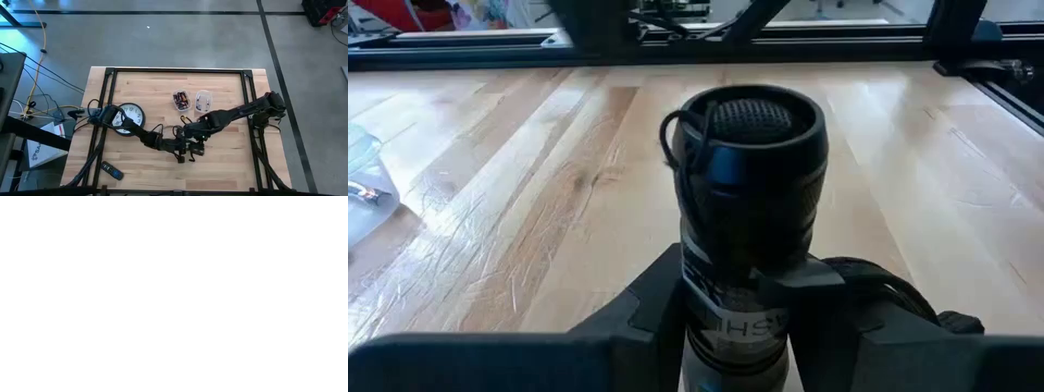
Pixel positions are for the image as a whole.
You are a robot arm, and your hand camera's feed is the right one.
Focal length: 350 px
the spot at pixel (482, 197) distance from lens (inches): 9
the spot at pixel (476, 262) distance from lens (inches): 7
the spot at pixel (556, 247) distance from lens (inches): 8
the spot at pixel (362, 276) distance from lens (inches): 7
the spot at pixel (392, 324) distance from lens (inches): 6
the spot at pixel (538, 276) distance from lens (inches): 7
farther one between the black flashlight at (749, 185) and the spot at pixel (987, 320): spot at pixel (987, 320)
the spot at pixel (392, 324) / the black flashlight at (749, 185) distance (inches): 8
